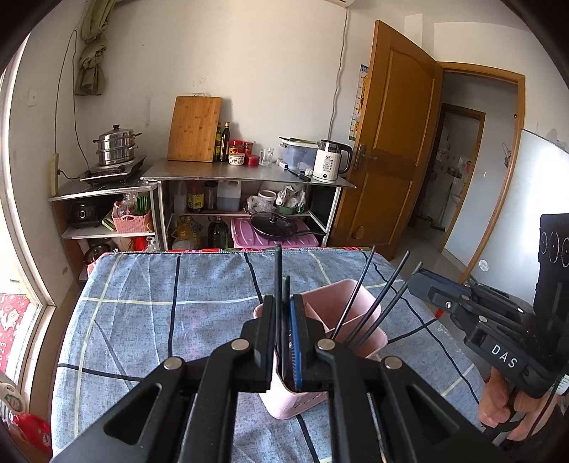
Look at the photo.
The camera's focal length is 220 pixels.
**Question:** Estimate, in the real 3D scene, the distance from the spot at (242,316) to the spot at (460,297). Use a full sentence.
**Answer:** From the spot at (242,316) to the spot at (460,297) it is 32.4cm.

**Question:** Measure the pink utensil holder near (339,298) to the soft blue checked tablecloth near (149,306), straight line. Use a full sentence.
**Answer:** The direct distance between the pink utensil holder near (339,298) and the soft blue checked tablecloth near (149,306) works out to 32.3cm.

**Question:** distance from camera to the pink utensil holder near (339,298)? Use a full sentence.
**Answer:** From where the picture was taken, the pink utensil holder near (339,298) is about 27.8cm away.

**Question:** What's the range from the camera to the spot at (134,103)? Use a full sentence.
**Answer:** The camera sees the spot at (134,103) at a depth of 95.9cm.

